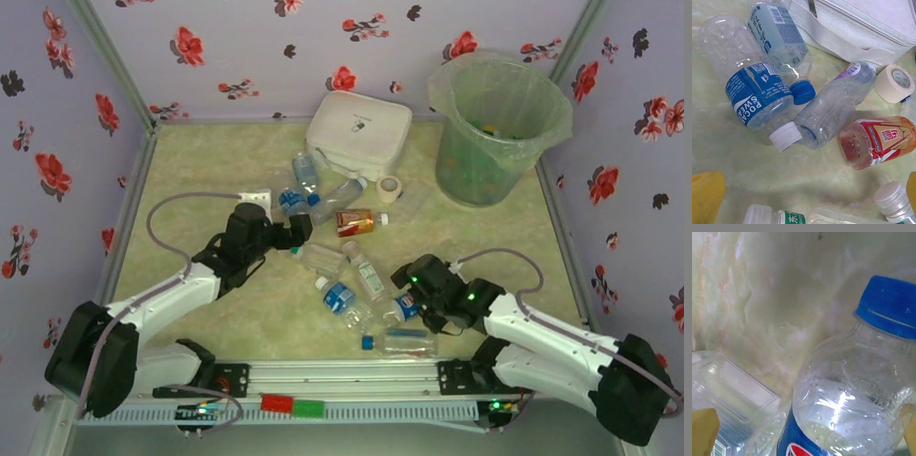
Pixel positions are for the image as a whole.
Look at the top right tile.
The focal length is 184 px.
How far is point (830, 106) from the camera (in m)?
0.216
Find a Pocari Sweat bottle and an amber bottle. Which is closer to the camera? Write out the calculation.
Pocari Sweat bottle: pixel (752, 93), depth ≈ 17.8 cm
Amber bottle: pixel (881, 140), depth ≈ 21.6 cm
Comparison: 17.8 < 21.6
Answer: Pocari Sweat bottle
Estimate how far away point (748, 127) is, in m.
0.193
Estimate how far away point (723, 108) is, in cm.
21.8
